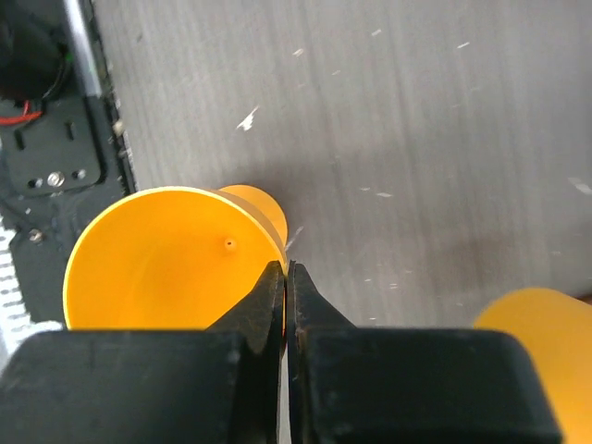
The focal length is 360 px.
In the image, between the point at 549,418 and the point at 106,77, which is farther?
the point at 106,77

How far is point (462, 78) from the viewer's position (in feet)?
0.980

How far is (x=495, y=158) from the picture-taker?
12.07 inches

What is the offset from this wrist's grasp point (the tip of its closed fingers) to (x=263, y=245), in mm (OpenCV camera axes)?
(-12, -8, 32)

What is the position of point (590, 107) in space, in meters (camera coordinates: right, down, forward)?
(0.254, -0.100, 0.305)

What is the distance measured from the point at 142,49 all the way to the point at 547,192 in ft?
1.177

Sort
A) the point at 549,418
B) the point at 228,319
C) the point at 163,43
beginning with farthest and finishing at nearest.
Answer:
the point at 163,43
the point at 228,319
the point at 549,418

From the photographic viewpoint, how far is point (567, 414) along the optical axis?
0.142 m

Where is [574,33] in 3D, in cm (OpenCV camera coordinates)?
(23.5, -15.9, 29.8)

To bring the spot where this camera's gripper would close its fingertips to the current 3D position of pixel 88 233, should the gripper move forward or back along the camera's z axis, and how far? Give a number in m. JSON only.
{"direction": "back", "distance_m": 0.027}

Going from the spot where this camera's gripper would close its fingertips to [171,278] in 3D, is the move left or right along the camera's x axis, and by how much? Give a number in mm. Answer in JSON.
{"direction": "left", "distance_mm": 54}

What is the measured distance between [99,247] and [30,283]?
8.85 inches

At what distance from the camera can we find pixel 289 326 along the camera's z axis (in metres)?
0.084

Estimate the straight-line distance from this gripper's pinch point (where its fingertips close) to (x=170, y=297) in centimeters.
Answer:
6.0

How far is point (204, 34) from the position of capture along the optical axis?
0.943ft

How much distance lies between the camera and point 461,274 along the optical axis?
1.037 ft

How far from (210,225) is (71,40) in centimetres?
22.0

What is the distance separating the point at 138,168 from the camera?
0.297 m

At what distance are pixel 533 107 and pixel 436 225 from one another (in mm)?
128

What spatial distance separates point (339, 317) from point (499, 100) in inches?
11.77

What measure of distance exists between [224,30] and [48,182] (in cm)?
18.5

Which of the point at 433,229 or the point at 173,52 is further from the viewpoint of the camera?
the point at 433,229

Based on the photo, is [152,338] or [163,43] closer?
[152,338]

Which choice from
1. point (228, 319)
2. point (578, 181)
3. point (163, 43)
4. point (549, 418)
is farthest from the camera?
point (578, 181)

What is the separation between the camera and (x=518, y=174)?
0.309 metres

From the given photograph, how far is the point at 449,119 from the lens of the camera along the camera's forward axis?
0.302 meters

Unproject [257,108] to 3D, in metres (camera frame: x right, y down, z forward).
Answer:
(-0.027, -0.095, 0.295)
